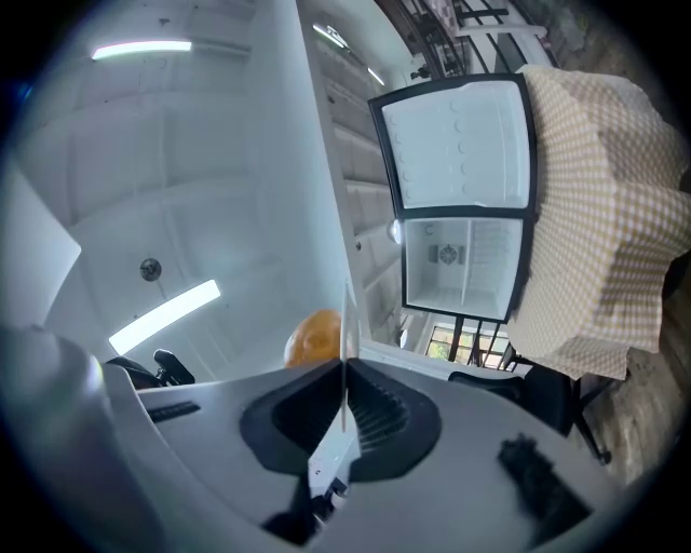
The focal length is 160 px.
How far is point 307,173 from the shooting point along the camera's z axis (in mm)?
1732

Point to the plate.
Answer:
(343, 325)

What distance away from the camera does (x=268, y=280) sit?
2.700 meters

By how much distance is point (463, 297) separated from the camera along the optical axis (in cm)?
60.9

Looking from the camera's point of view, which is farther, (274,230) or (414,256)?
(274,230)

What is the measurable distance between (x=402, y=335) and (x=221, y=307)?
459.6cm

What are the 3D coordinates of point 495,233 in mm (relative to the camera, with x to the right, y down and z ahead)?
(647, -186, 557)

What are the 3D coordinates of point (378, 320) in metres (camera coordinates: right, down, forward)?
(0.945, 1.314, 4.752)

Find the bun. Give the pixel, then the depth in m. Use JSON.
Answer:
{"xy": [316, 337], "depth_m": 0.134}

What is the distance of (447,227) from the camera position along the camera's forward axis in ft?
2.213

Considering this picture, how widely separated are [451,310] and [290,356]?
67.5 cm

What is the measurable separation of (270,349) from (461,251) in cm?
290.3

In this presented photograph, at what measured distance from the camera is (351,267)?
195.9cm

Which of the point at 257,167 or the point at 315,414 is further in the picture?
the point at 257,167

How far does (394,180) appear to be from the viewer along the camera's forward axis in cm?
48.7

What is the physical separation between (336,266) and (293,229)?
2.908 ft

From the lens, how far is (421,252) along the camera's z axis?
77.4 cm

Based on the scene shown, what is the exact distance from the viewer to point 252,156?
2.129 metres

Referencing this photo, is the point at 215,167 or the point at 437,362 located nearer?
the point at 437,362
